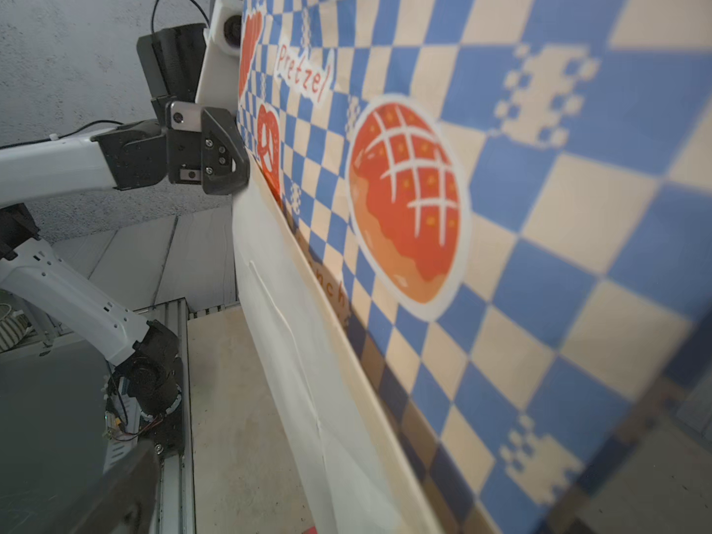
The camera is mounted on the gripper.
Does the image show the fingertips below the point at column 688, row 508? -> No.
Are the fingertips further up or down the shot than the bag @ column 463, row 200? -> In the shot, the fingertips appear further down.
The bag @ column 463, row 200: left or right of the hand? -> Easy: right.
